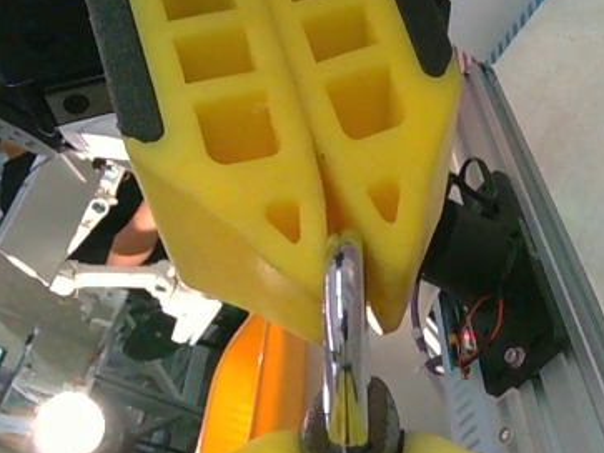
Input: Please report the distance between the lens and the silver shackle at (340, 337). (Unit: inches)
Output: approx. 3.1 inches
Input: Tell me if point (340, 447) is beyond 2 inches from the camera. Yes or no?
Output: yes
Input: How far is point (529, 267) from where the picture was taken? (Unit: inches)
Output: approx. 17.4 inches
